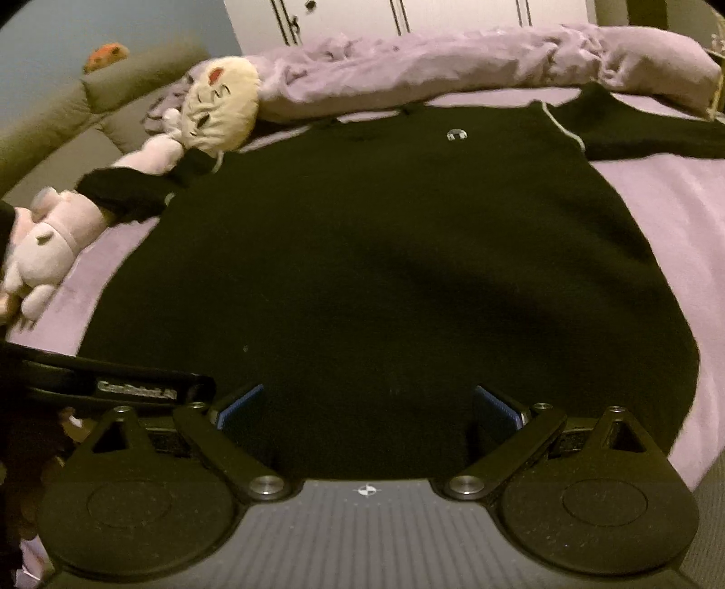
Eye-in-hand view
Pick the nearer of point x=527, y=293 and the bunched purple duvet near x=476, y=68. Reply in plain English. Of point x=527, y=293 and the bunched purple duvet near x=476, y=68, the camera is closer to point x=527, y=293.
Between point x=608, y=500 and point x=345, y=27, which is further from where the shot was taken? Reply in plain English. Measured from the camera, the farther of point x=345, y=27 and point x=608, y=500 is point x=345, y=27.
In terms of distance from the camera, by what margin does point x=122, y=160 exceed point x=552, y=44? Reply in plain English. Point x=122, y=160 is more remote from the camera than point x=552, y=44 by 0.144 m.
